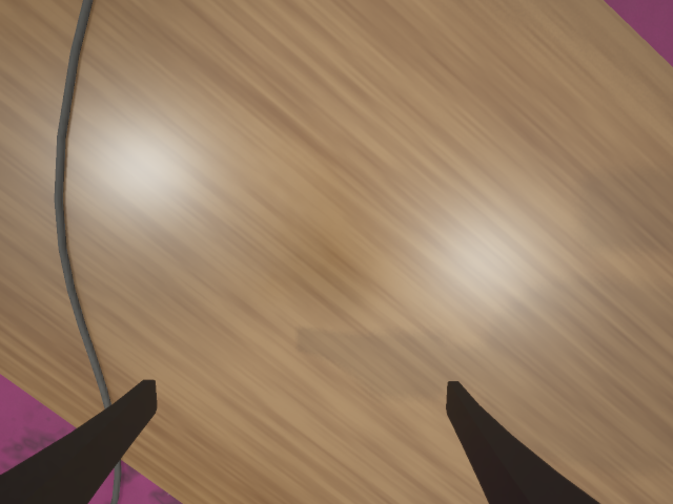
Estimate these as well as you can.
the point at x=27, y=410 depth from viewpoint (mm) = 205
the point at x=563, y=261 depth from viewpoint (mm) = 185
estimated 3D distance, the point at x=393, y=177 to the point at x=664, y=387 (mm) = 173
